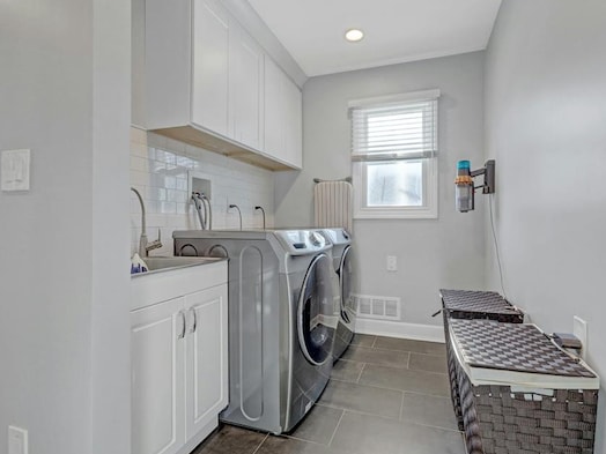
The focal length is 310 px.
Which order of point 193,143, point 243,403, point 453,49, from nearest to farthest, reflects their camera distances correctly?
point 243,403
point 193,143
point 453,49

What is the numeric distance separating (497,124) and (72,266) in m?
2.44

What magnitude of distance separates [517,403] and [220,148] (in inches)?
88.4

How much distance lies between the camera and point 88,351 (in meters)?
0.90

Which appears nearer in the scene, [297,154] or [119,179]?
[119,179]

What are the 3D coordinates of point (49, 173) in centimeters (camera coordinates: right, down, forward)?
(-72, -15, 95)

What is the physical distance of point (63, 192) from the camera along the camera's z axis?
0.93 m

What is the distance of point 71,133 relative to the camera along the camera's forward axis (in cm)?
92

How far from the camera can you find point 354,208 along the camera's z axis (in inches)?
121

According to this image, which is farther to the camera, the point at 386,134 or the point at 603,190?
the point at 386,134

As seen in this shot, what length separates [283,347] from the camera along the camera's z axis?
5.20 ft

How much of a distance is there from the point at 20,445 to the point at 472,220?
9.78ft

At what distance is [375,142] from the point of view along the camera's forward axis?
9.87 ft

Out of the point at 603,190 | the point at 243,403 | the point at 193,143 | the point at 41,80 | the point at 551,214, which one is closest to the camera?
the point at 603,190

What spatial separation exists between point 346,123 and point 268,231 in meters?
1.93

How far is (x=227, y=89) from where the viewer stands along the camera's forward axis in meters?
2.13

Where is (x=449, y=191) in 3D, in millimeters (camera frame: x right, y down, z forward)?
(1334, -325, 2772)

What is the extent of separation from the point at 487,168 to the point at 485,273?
3.11ft

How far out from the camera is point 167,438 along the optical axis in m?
1.32

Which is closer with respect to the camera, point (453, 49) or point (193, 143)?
point (193, 143)

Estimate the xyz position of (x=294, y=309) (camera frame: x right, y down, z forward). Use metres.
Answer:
(-0.04, 0.42, 1.60)

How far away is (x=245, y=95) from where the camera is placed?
2.33 metres

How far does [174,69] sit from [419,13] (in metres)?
1.75
